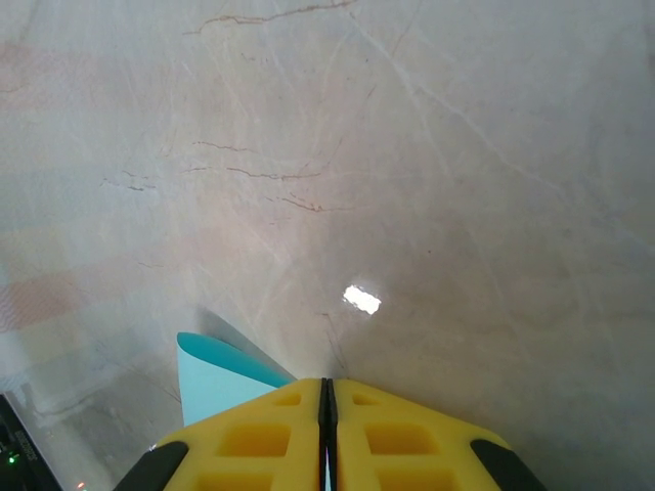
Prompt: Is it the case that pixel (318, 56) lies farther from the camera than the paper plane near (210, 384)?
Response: nope

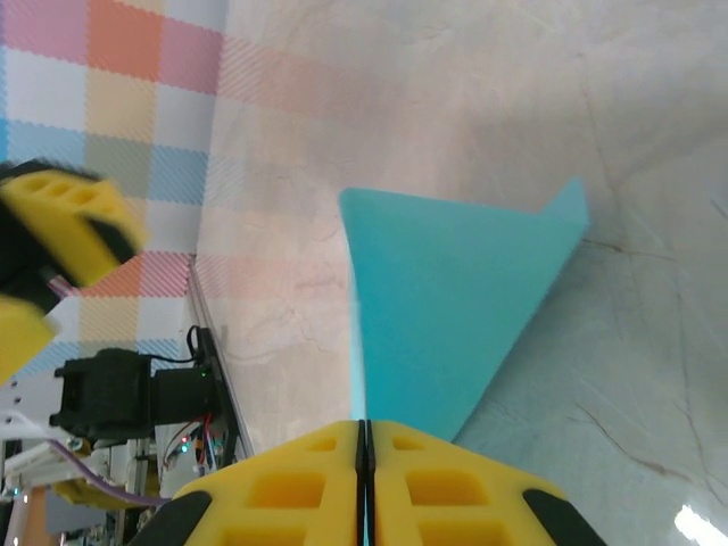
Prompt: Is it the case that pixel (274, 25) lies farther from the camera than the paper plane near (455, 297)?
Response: yep

